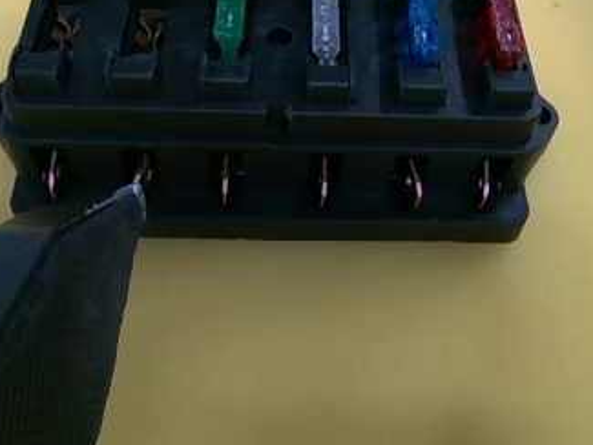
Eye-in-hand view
Question: Guess how far pixel 37,0 is from the lens. Answer in millimeters. Number only.
Answer: 127

Question: Guess how far pixel 369,300 is from the lens. Answer in millimeters. Number only.
Answer: 131

Question: Could you estimate how far pixel 515,75 is from the camera, in millimeters? Number only.
Answer: 118

Question: Does the gap between the lens and pixel 404,137 exceed 300 millimetres? Reply YES or NO.
Answer: NO

